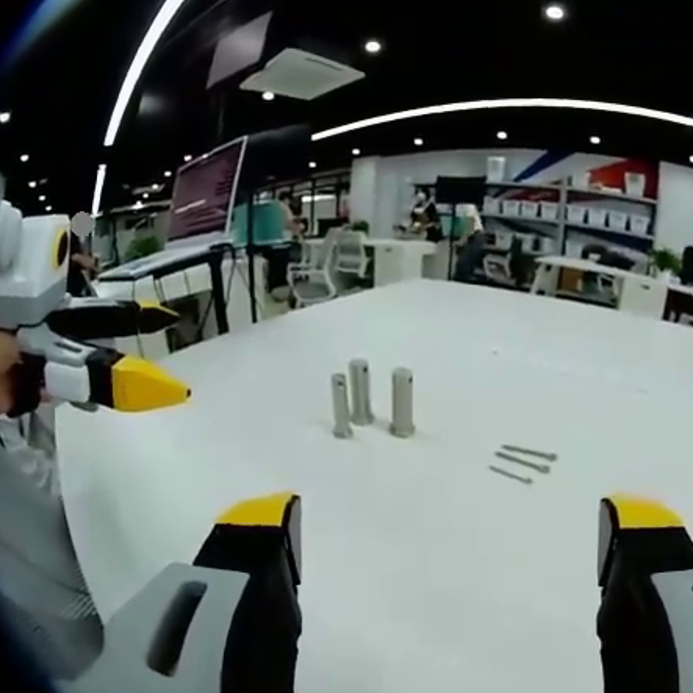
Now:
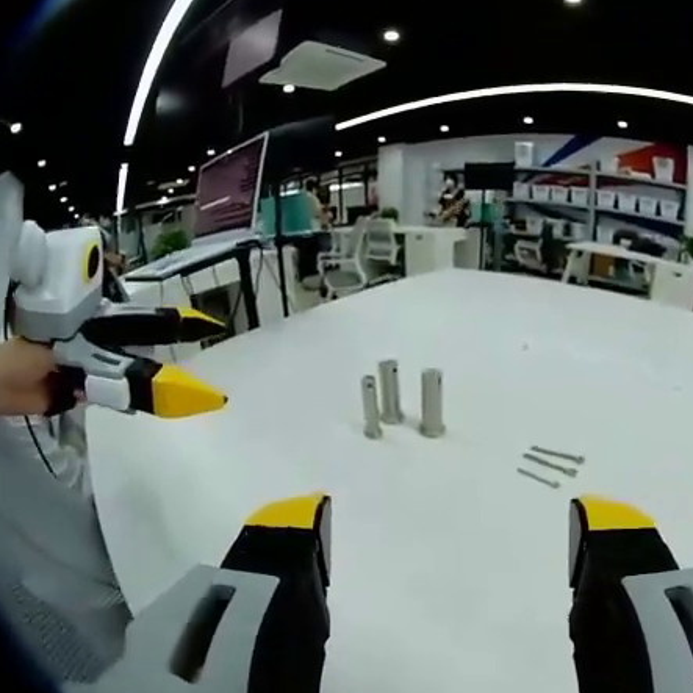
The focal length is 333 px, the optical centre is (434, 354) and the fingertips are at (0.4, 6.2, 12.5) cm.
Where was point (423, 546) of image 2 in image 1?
[395, 544]
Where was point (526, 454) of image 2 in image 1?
[498, 452]
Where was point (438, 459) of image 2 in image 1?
[408, 457]
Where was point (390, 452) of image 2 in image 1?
[359, 452]
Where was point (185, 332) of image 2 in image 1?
[144, 323]
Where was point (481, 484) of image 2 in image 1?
[452, 481]
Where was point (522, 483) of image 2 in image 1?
[494, 480]
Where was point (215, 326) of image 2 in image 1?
[172, 317]
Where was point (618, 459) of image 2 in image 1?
[589, 456]
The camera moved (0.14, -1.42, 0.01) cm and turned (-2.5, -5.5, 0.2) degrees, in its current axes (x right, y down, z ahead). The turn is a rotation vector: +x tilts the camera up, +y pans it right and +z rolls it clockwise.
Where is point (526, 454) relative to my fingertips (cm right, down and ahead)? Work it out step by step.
In image 1: (498, 452)
Lens distortion: too large to triangulate
Estimated depth: about 29.0 cm
Right of the camera: about 8.5 cm
Down from the camera: about 9.3 cm
From the fingertips = (right, down, depth) - fingertips = (8.5, 9.3, 29.0) - (0.4, 6.2, 12.5) = (8.1, 3.1, 16.5) cm
Would closing now pinch that exact spot? no
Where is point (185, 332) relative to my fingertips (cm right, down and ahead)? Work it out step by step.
In image 1: (144, 323)
Lens distortion: too large to triangulate
Estimated depth: about 19.8 cm
Right of the camera: about -18.8 cm
Down from the camera: about -1.6 cm
From the fingertips = (right, down, depth) - fingertips = (-18.8, -1.6, 19.8) - (0.4, 6.2, 12.5) = (-19.2, -7.8, 7.3) cm
Would closing now pinch that exact spot? no
